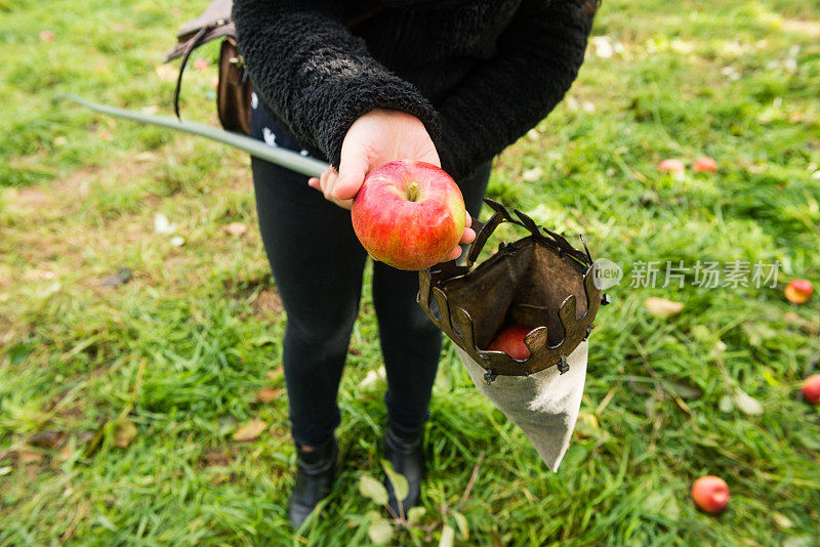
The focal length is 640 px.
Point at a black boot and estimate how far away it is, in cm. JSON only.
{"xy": [405, 462], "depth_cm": 116.7}
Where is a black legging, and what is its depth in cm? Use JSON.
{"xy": [334, 297], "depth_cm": 87.0}
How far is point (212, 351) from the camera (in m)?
1.40
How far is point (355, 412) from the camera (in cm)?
126.8
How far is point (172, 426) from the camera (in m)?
1.27
